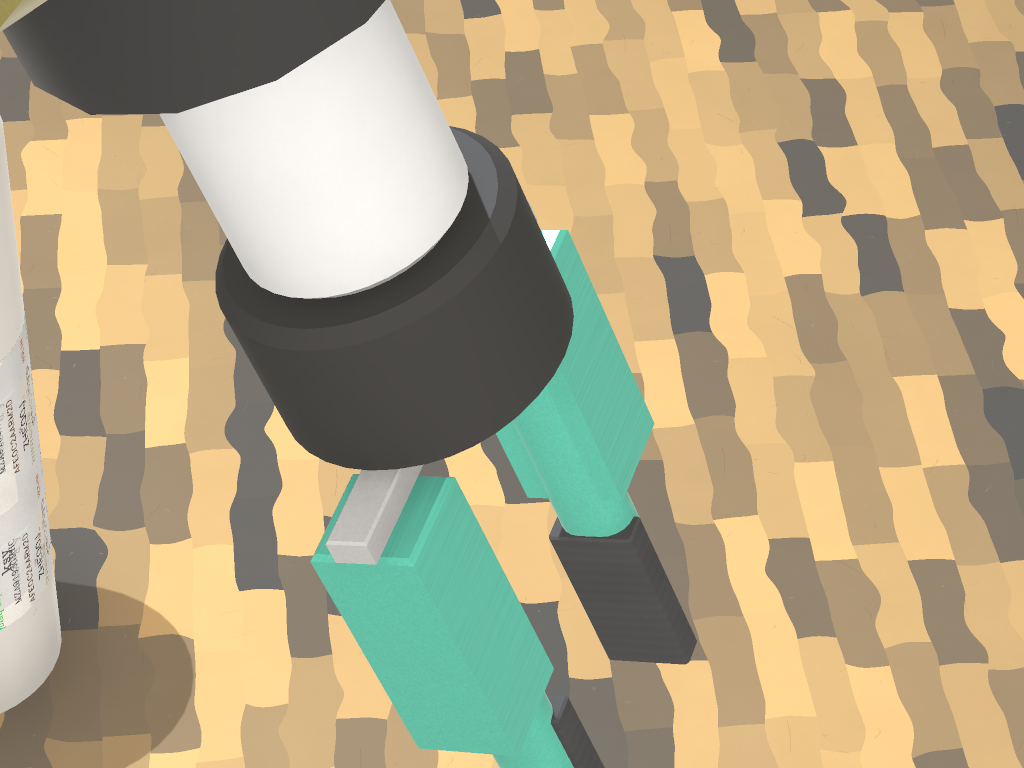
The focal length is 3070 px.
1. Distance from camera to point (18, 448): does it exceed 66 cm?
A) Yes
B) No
A
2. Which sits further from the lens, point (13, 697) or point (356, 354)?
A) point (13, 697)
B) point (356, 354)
A
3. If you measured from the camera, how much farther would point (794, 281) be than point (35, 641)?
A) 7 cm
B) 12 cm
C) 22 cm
C
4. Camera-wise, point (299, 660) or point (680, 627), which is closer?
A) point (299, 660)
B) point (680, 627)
B
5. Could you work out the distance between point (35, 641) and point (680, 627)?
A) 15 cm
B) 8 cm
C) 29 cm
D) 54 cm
D
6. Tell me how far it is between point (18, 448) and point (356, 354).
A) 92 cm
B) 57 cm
B
